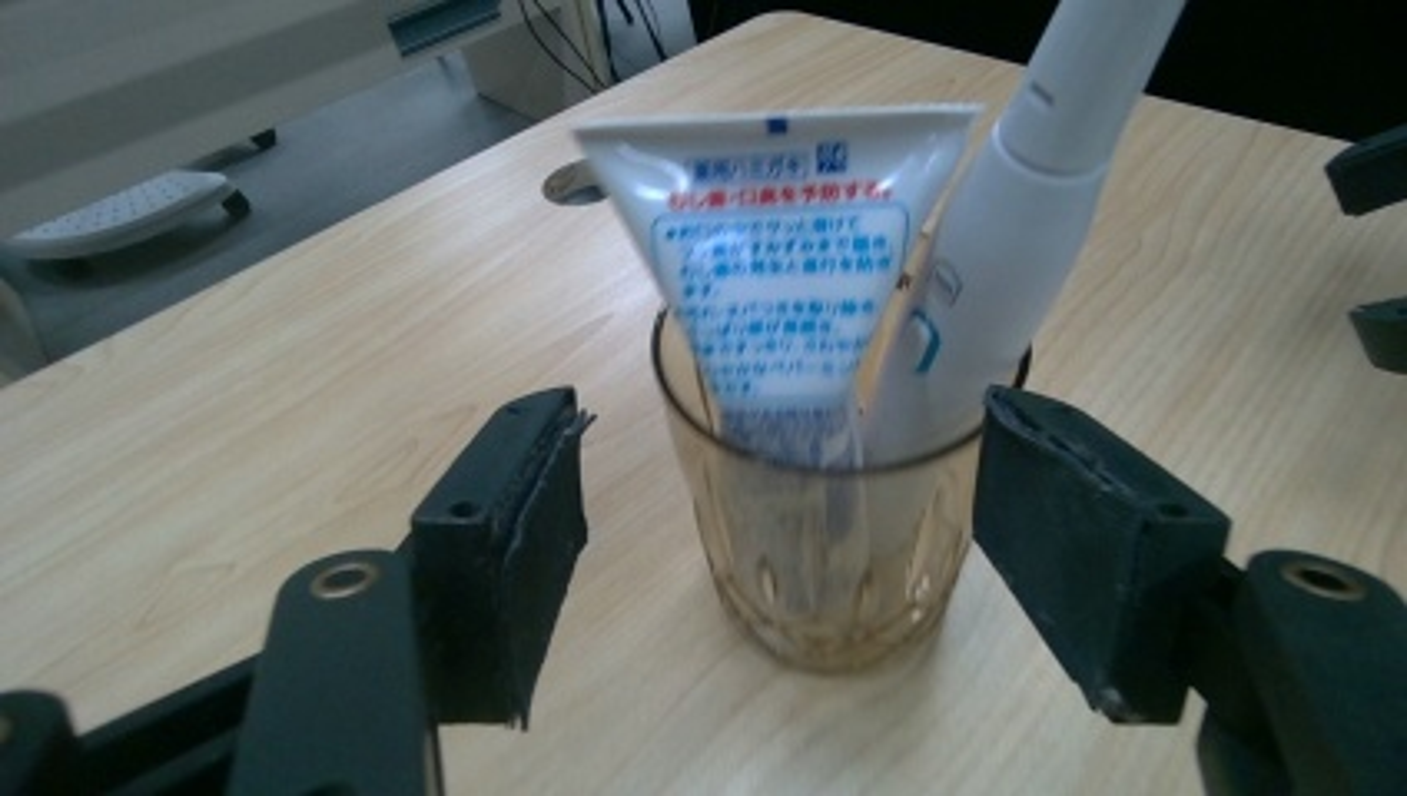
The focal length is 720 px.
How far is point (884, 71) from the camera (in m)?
0.451
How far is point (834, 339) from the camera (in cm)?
14.2
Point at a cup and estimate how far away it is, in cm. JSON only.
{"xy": [834, 542], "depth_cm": 16.0}
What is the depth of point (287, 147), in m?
1.743
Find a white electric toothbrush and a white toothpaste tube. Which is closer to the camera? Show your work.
White electric toothbrush: pixel (1017, 213), depth ~ 11.5 cm
White toothpaste tube: pixel (774, 203), depth ~ 14.2 cm
Comparison: 11.5 < 14.2
Closer to the camera: white electric toothbrush
